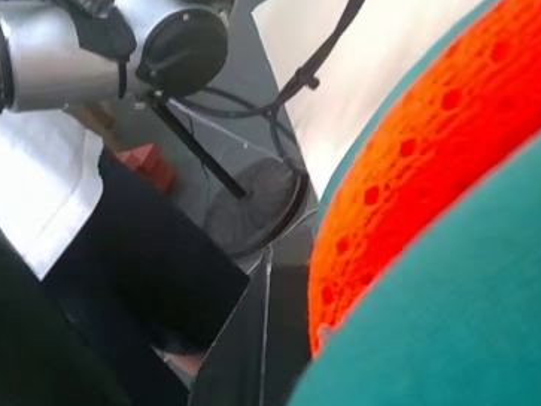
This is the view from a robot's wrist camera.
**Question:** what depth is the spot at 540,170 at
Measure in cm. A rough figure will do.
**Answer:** 5 centimetres, roughly.

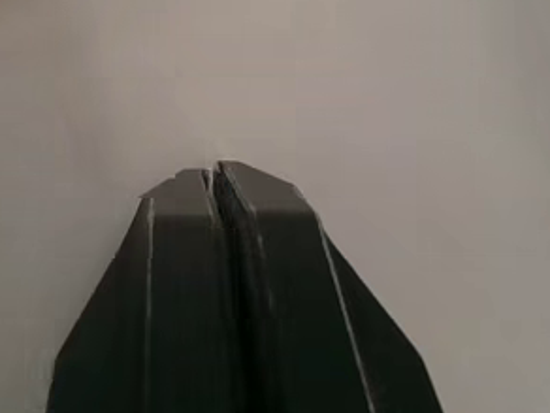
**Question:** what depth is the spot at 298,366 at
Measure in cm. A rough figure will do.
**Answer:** 6 centimetres, roughly.

